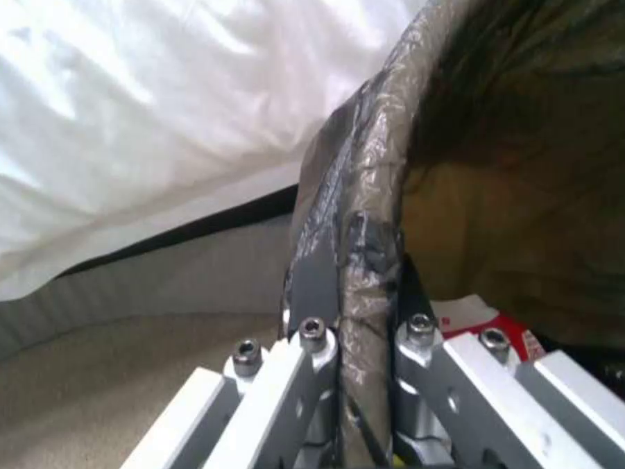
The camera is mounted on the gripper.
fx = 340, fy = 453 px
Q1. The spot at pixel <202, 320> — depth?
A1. 0.652 metres

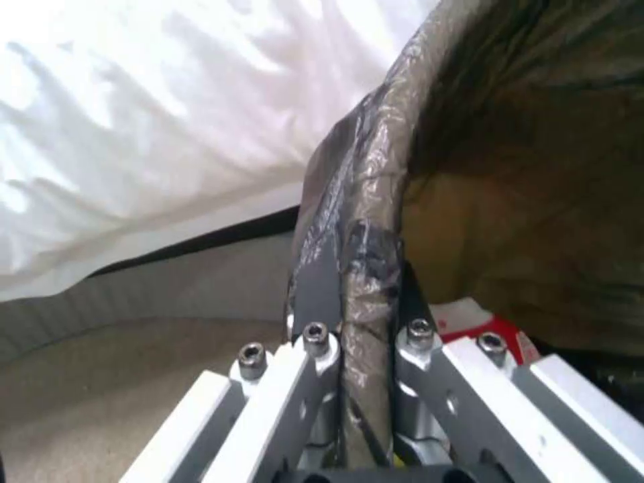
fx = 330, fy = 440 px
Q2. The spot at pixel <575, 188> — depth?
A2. 0.205 metres

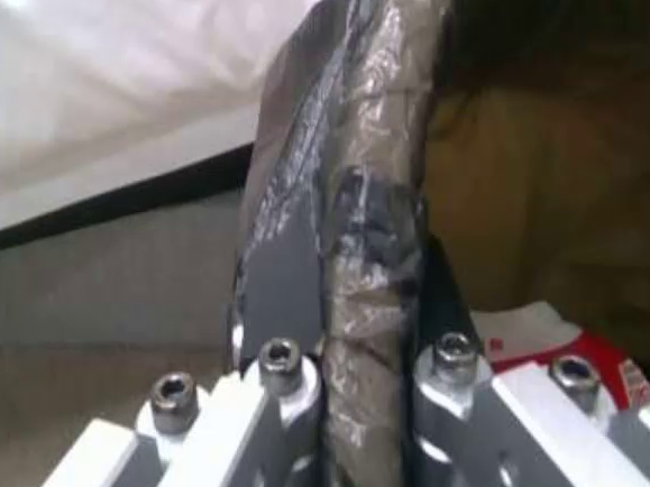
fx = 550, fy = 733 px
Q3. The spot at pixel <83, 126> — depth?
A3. 0.424 metres

